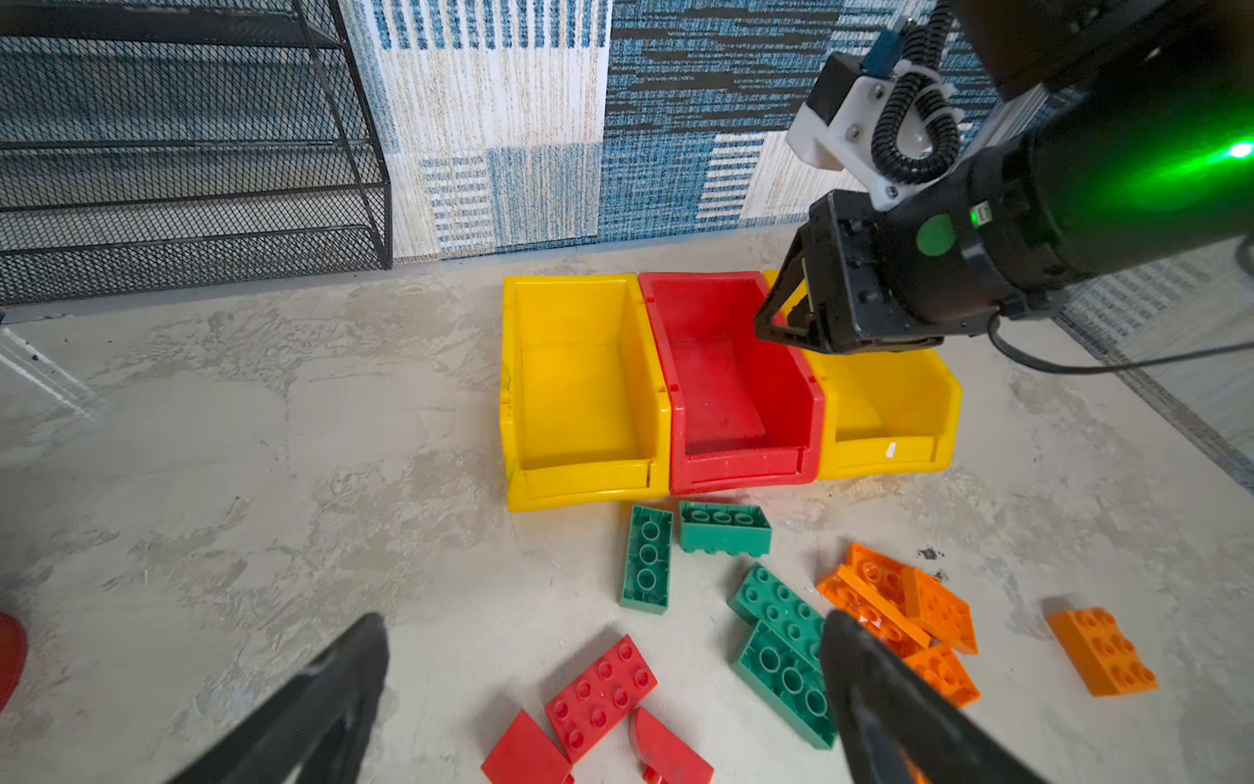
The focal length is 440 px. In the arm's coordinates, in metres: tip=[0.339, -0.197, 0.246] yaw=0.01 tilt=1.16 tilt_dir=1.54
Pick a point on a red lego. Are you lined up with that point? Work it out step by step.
Red lego: at (594, 703)
Spot straight below the gripper: (566, 720)
Gap right in the image ~ 0.016 m
Gap up in the image ~ 0.008 m
Image right, in the arm's axes = (cos(yaw), sin(yaw)) = (cos(0.01), sin(0.01)) = (1.000, 0.010)
Image up, in the arm's axes = (-sin(yaw), cos(yaw)) = (-0.010, 1.000)
Move = gap right * image right + gap up * image up = 0.016 * (1.000, 0.010) + 0.008 * (-0.010, 1.000) = (0.016, 0.008) m
Goal = tip + move = (0.339, -0.197) + (0.016, 0.008) = (0.355, -0.189) m
Distance to move = sqrt(0.016**2 + 0.008**2) = 0.018 m
Lined up (within 0.02 m)? 0.018 < 0.02, so yes
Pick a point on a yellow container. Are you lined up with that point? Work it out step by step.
Yellow container: at (585, 401)
Spot straight below the gripper: (566, 720)
Gap right in the image ~ 0.007 m
Gap up in the image ~ 0.224 m
Image right, in the arm's axes = (cos(yaw), sin(yaw)) = (cos(0.01), sin(0.01)) = (1.000, 0.010)
Image up, in the arm's axes = (-sin(yaw), cos(yaw)) = (-0.010, 1.000)
Move = gap right * image right + gap up * image up = 0.007 * (1.000, 0.010) + 0.224 * (-0.010, 1.000) = (0.005, 0.224) m
Goal = tip + move = (0.339, -0.197) + (0.005, 0.224) = (0.344, 0.027) m
Distance to move = sqrt(0.005**2 + 0.224**2) = 0.224 m
Lined up (within 0.02 m)? 0.224 >= 0.02, so no
